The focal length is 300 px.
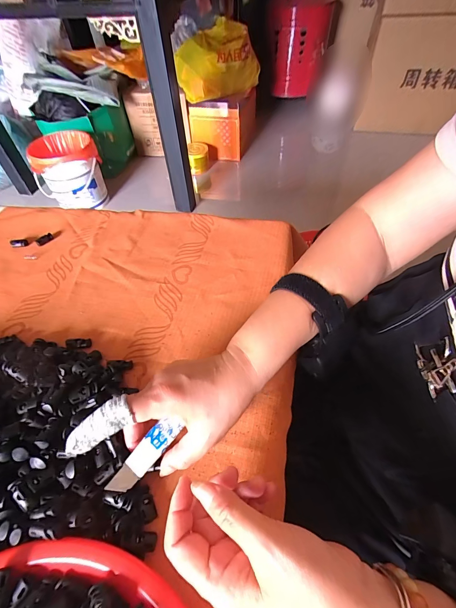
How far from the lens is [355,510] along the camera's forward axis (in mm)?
281

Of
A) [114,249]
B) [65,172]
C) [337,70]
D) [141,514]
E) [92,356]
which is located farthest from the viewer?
[337,70]

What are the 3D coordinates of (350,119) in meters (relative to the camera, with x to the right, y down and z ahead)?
(0.803, -1.196, 2.072)

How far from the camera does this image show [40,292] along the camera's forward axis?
42.0 centimetres

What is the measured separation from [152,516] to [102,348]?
19.1 centimetres

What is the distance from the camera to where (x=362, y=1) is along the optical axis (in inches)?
74.47

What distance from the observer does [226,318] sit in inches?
14.56

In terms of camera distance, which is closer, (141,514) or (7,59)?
(141,514)

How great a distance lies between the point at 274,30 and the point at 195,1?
0.707m

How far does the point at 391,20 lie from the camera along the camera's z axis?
1.522m

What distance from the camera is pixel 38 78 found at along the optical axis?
134.8cm

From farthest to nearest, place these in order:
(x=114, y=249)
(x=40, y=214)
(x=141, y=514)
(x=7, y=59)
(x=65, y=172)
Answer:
(x=7, y=59), (x=65, y=172), (x=40, y=214), (x=114, y=249), (x=141, y=514)

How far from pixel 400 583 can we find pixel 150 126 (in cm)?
192.9

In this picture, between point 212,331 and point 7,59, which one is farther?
point 7,59

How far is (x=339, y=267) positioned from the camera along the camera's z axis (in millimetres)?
282

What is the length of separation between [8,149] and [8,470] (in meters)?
1.687

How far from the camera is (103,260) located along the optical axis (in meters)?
0.452

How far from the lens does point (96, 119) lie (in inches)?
58.13

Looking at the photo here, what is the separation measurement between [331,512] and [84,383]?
0.277m

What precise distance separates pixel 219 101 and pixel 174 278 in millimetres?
1496

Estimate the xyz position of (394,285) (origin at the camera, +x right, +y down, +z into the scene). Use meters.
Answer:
(0.200, -0.020, 0.366)

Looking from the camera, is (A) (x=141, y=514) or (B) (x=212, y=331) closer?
(A) (x=141, y=514)

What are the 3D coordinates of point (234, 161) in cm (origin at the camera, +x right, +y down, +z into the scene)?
(3.7, -78.0, 173.3)
